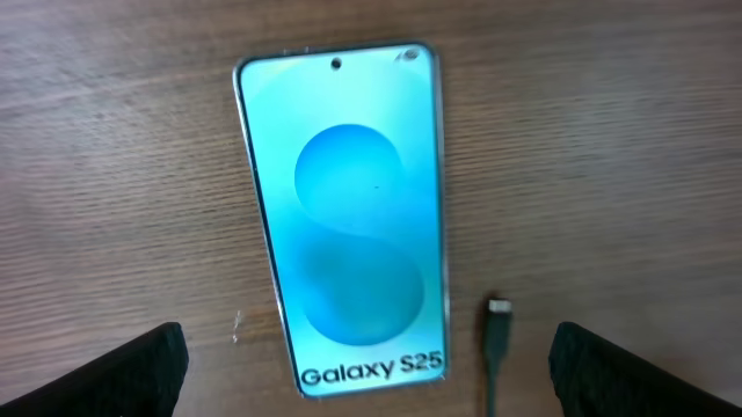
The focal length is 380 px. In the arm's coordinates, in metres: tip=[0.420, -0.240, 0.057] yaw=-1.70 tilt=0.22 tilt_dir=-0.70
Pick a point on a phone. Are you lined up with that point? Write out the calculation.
Phone: at (339, 105)
Going straight down, the gripper lands at: (352, 254)
Offset right in the image ≈ -0.004 m
Offset up in the image ≈ 0.058 m
Image right, in the arm's axes = (cos(yaw), sin(yaw)) = (cos(-1.70), sin(-1.70)) = (-0.129, -0.992)
Image up, in the arm's axes = (-sin(yaw), cos(yaw)) = (0.992, -0.129)
Move = offset right × image right + offset up × image up = -0.004 × (-0.129, -0.992) + 0.058 × (0.992, -0.129) = (0.058, -0.004) m
Goal = tip + move = (0.420, -0.240) + (0.058, -0.004) = (0.478, -0.244) m
Length of the move = √(0.058² + (-0.004)²) = 0.058 m
Lined up (within 0.02 m)? 0.058 ≥ 0.02, so no
